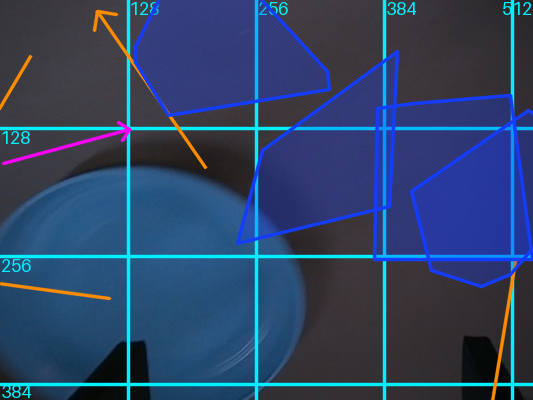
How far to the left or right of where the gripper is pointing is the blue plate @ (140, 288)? 12.5 centimetres left
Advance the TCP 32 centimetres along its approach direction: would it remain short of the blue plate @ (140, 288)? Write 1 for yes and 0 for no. 0
